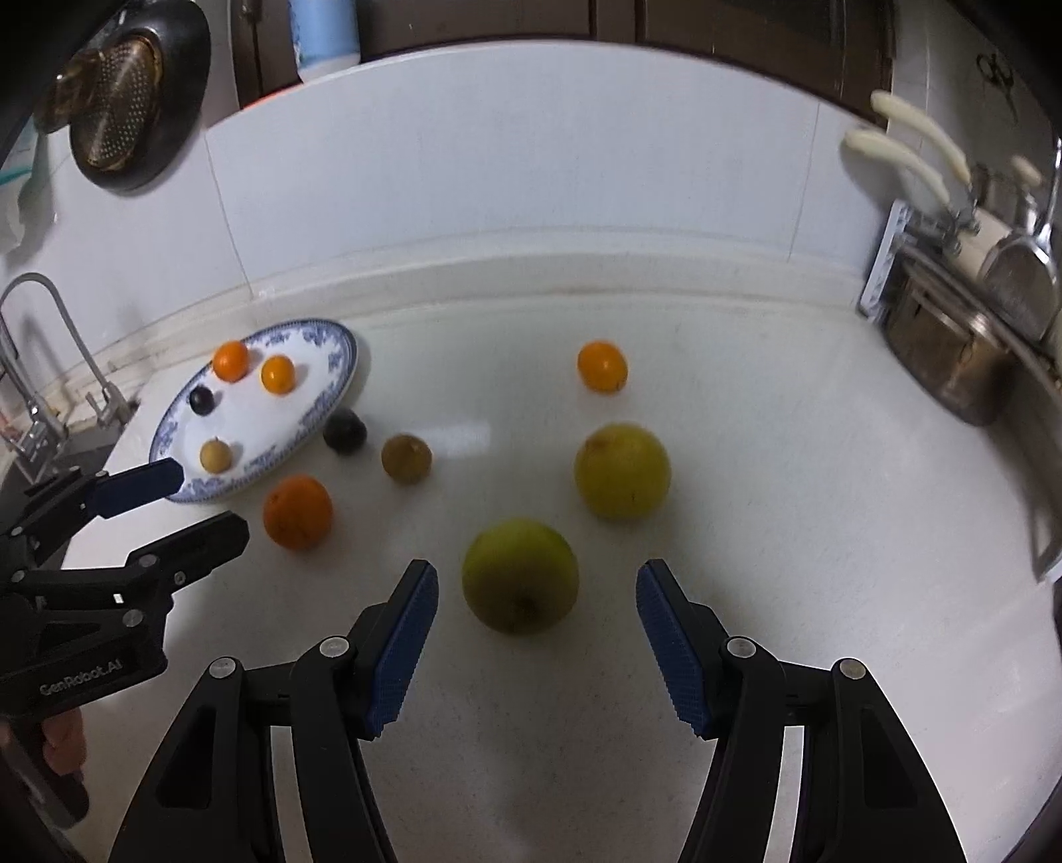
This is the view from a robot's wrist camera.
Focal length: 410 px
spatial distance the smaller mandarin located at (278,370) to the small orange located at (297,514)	15.9 cm.
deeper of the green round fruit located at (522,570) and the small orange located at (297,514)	The small orange.
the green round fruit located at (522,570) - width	4.6 cm.
